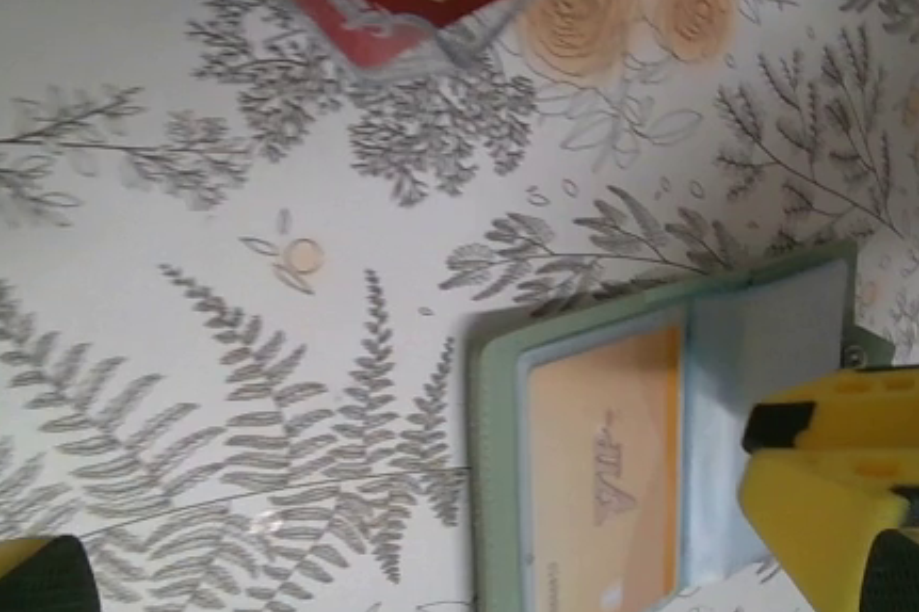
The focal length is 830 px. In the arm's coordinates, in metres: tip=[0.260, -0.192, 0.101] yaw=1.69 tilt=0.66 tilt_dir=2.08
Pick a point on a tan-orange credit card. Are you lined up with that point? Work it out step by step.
Tan-orange credit card: pixel (604, 406)
Spot straight below the gripper: (213, 367)
Error right in the picture ≈ 0.100 m
Error up in the picture ≈ -0.029 m
Picture right, in the arm's axes = (cos(yaw), sin(yaw)) = (cos(1.69), sin(1.69)) = (-0.119, 0.993)
Picture up, in the arm's axes = (-sin(yaw), cos(yaw)) = (-0.993, -0.119)
Move = error right × picture right + error up × picture up = 0.100 × (-0.119, 0.993) + (-0.029) × (-0.993, -0.119) = (0.017, 0.103) m
Target = tip + move = (0.260, -0.192) + (0.017, 0.103) = (0.277, -0.089) m
Distance to move = √(0.017² + 0.103²) = 0.104 m
Lined up (within 0.02 m)? 0.104 ≥ 0.02, so no
